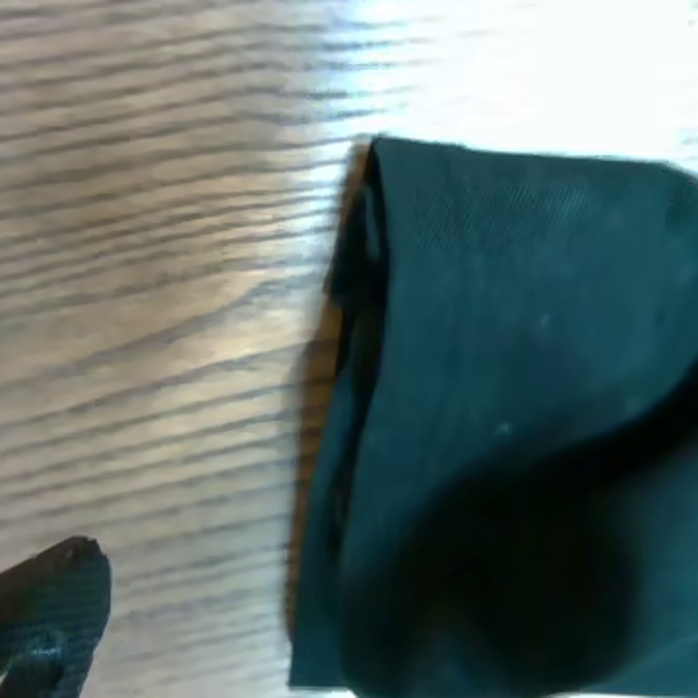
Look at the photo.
**Question:** fingertips—the black garment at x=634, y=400 distance? Measure in inches.
**Answer:** 3.8 in.

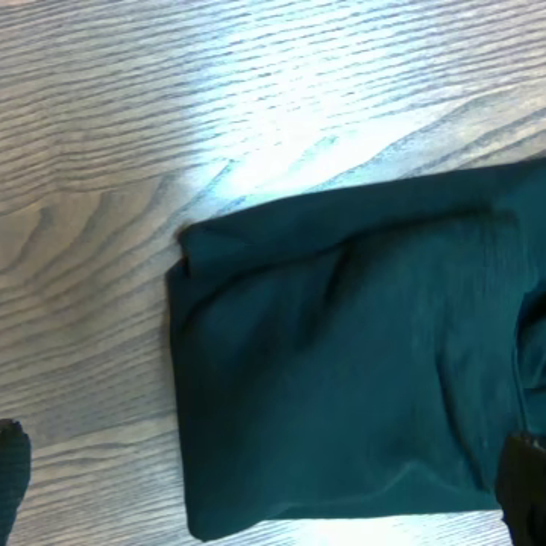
**Question:** fingertips—the black garment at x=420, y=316 distance? Measure in inches.
**Answer:** 5.8 in.

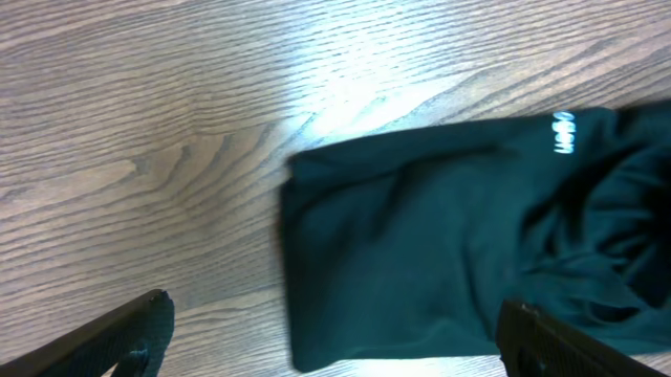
**Question:** fingertips—the black garment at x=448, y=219 distance? Measure in inches.
**Answer:** 6.1 in.

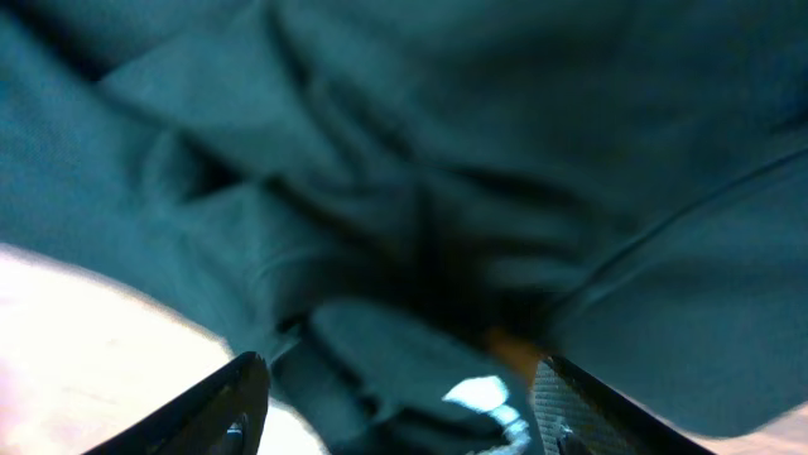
**Question:** fingertips—the black garment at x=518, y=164 distance? Measure in inches.
**Answer:** 3.0 in.

